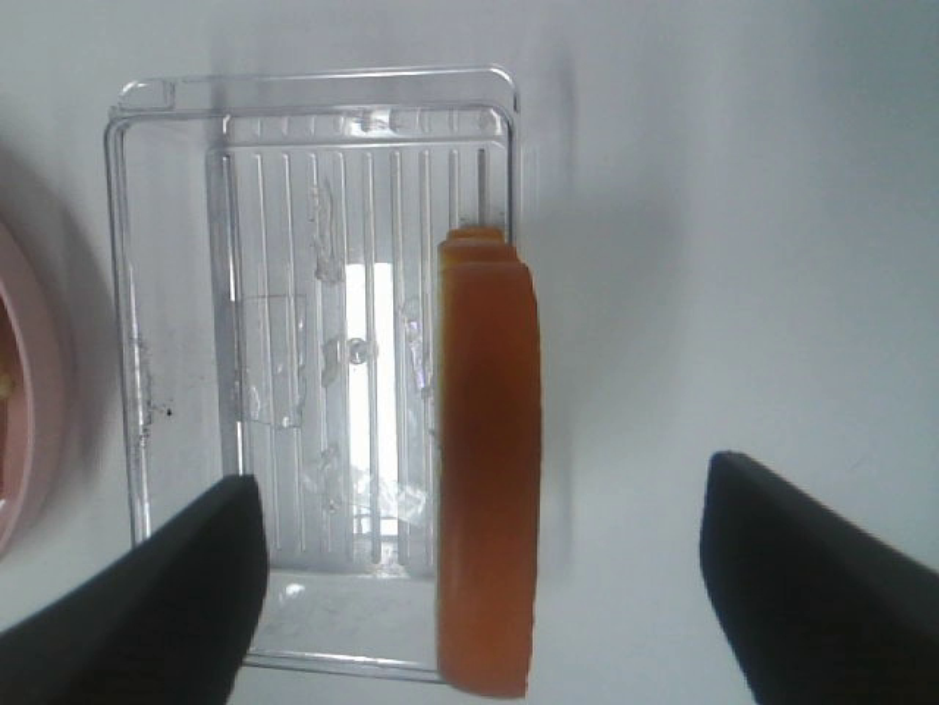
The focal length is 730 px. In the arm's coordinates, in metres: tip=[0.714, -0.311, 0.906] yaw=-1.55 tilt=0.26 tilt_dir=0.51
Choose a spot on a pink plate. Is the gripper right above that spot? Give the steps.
Pink plate: at (34, 411)
Going straight down, the gripper lands at: (483, 471)
Offset right in the image ≈ -0.174 m
Offset up in the image ≈ -0.021 m (measured parallel to the ground, though from here the point appears above the landing spot)
Image right, in the arm's axes = (cos(yaw), sin(yaw)) = (cos(-1.55), sin(-1.55)) = (0.021, -1.000)
Image up, in the arm's axes = (-sin(yaw), cos(yaw)) = (1.000, 0.021)
Move = offset right × image right + offset up × image up = -0.174 × (0.021, -1.000) + (-0.021) × (1.000, 0.021) = (-0.025, 0.174) m
Goal = tip + move = (0.714, -0.311) + (-0.025, 0.174) = (0.689, -0.137) m
Length of the move = √((-0.025)² + 0.174²) = 0.176 m
Lined up (within 0.02 m)? 0.176 ≥ 0.02, so no
